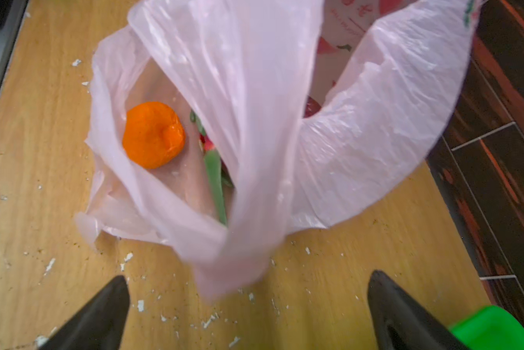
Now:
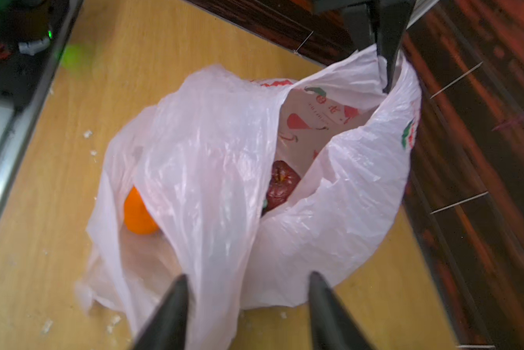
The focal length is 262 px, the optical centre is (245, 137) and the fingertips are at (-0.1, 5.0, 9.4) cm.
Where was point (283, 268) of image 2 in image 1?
[316, 181]
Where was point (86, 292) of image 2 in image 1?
[91, 223]
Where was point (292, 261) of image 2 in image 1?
[328, 170]
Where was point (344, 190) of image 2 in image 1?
[392, 80]
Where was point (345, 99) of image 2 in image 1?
out of view
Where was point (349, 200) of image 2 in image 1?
[397, 95]
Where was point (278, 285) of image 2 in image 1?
[310, 203]
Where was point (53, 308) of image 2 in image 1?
[55, 246]
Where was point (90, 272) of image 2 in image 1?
[94, 203]
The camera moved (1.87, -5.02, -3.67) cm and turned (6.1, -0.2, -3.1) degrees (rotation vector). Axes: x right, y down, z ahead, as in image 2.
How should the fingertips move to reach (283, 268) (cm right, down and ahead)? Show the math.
Same point in image 1: (316, 181)
Lens distortion: small, but non-square pixels can throw off triangulation
Depth by eye ≈ 21.8 cm
Right of the camera ≈ 3.1 cm
Down from the camera ≈ 10.2 cm
From the fingertips = (right, down, depth) − fingertips = (3.1, 10.2, 21.8) − (-0.1, 5.0, 9.4) = (3.2, 5.2, 12.4) cm
Between the fingers? no
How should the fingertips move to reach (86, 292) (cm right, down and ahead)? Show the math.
Same point in image 1: (91, 223)
Lens distortion: small, but non-square pixels can throw off triangulation
Depth by eye ≈ 24.4 cm
Right of the camera ≈ -15.0 cm
Down from the camera ≈ 13.6 cm
From the fingertips = (right, down, depth) − fingertips = (-15.0, 13.6, 24.4) − (-0.1, 5.0, 9.4) = (-14.9, 8.6, 15.0) cm
Between the fingers? no
